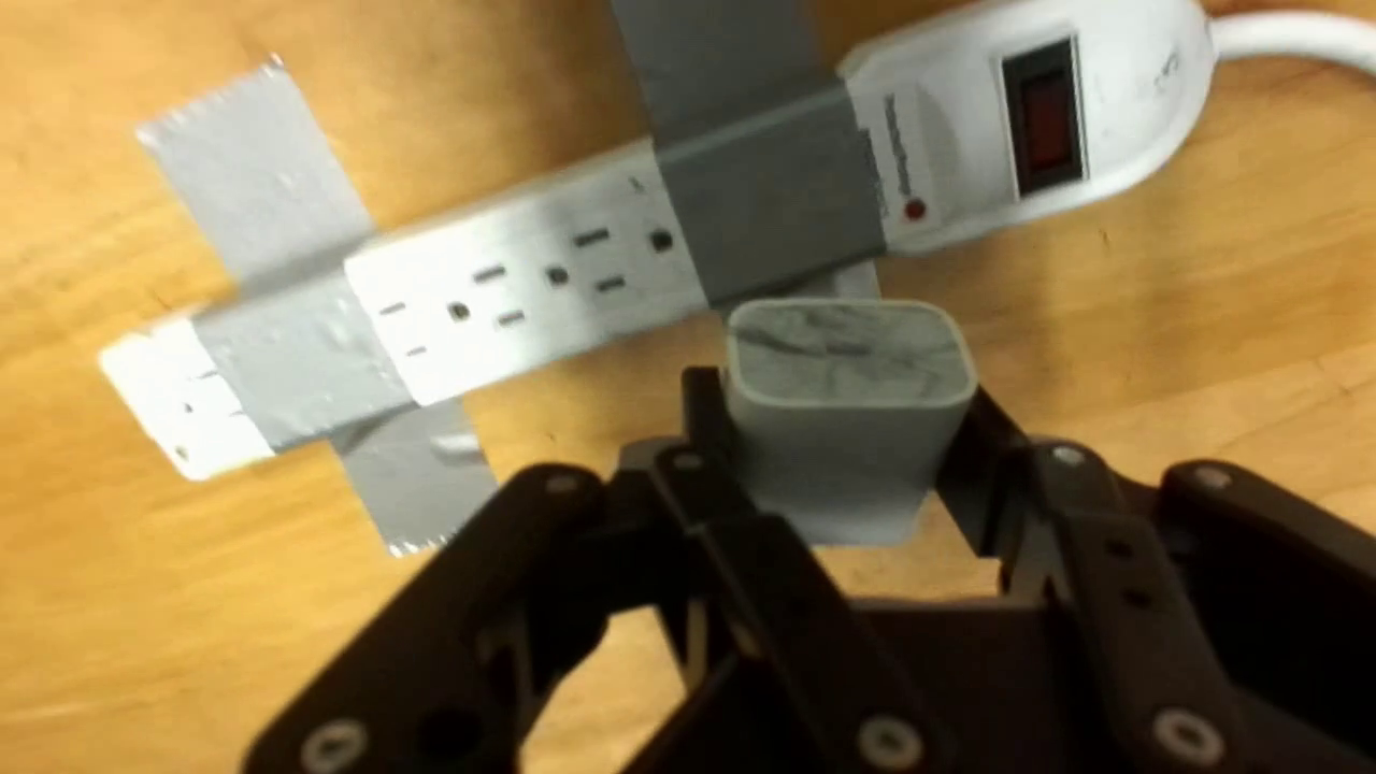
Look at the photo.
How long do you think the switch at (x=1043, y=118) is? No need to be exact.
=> 3 centimeters
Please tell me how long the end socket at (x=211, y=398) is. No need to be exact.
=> 5 centimeters
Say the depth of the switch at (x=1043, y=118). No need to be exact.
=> 17 centimeters
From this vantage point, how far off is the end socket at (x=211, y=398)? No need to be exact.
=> 22 centimeters
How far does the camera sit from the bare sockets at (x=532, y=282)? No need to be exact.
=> 20 centimeters
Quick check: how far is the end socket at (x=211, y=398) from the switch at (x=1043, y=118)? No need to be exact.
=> 23 centimeters
